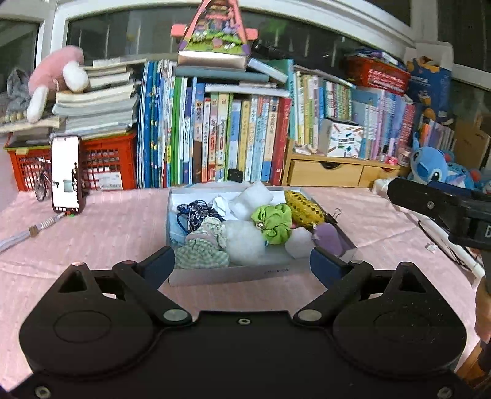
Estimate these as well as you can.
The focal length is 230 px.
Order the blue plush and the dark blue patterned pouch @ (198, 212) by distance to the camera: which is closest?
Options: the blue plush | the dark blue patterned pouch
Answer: the dark blue patterned pouch
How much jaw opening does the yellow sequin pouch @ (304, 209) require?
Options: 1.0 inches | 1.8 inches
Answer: 1.8 inches
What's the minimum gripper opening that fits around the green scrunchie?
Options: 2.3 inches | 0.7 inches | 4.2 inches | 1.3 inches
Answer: 2.3 inches
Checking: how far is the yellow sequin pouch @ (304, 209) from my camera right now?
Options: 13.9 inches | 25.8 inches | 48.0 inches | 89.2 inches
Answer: 13.9 inches
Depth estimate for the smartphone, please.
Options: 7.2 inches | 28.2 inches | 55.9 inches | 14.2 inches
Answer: 14.2 inches
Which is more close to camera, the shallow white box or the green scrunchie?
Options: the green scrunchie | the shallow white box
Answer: the shallow white box
